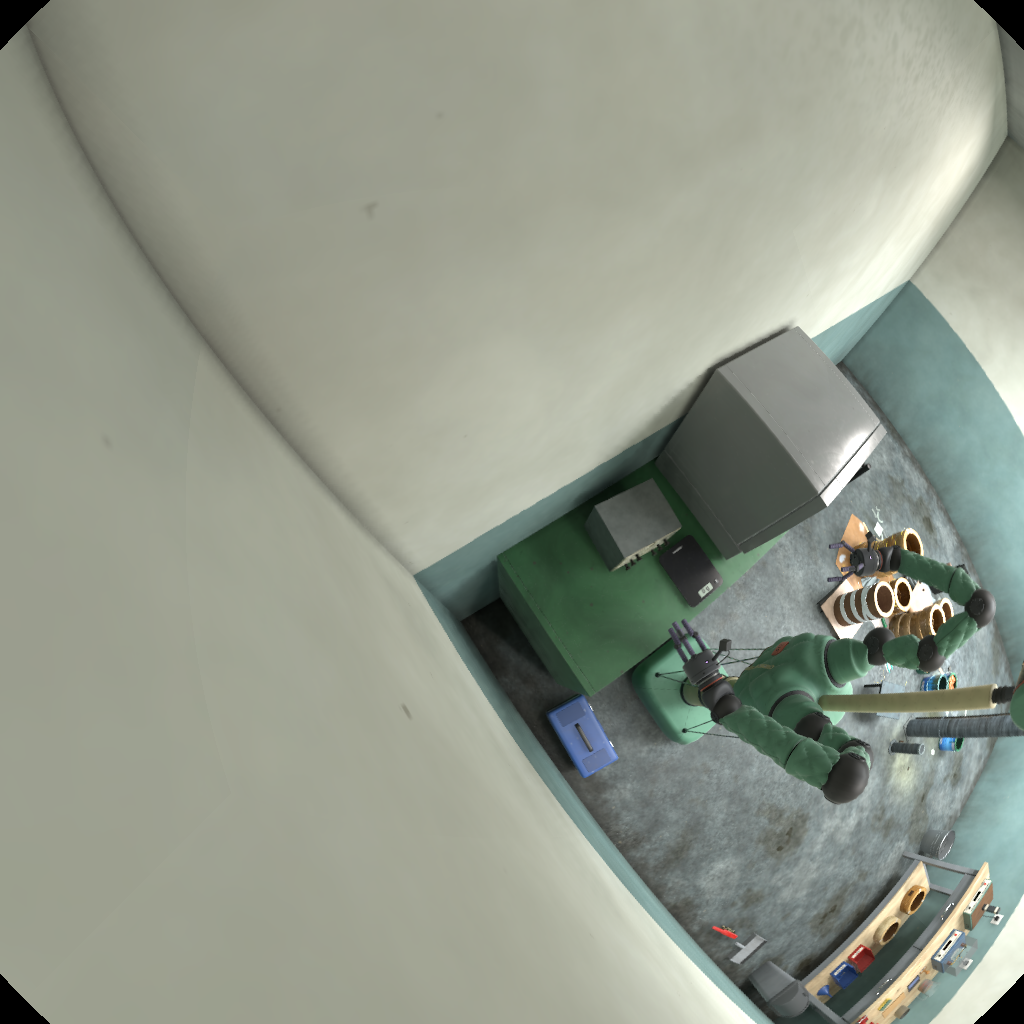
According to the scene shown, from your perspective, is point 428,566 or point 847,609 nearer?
point 428,566

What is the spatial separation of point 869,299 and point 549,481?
2.337 metres

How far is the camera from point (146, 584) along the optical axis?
0.093 m

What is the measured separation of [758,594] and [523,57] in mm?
2694

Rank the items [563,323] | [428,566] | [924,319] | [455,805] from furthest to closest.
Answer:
1. [924,319]
2. [428,566]
3. [563,323]
4. [455,805]

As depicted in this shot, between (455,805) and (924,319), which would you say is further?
(924,319)

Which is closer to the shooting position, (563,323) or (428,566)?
(563,323)

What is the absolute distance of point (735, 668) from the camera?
2.074m

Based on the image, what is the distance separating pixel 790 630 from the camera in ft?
7.038

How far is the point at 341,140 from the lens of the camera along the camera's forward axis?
182mm

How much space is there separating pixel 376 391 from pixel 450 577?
91.7 cm

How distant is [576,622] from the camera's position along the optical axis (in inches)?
51.33

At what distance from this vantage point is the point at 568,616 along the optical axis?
1.311m

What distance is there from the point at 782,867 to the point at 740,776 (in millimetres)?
892

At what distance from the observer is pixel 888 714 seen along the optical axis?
5.637 feet

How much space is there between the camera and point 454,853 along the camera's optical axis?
18.0 centimetres

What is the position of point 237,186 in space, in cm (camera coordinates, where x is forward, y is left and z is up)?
(16.8, 17.8, 21.1)

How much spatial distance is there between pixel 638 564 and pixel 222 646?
1.372 metres

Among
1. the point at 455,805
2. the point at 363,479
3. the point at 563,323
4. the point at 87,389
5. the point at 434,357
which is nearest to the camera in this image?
the point at 87,389

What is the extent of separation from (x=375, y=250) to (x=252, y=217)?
0.110 meters

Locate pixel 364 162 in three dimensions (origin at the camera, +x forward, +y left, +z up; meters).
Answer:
(0.207, 0.104, 0.246)

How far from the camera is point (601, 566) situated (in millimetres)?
1371

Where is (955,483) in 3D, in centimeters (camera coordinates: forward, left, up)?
(229.0, -416.8, 26.8)
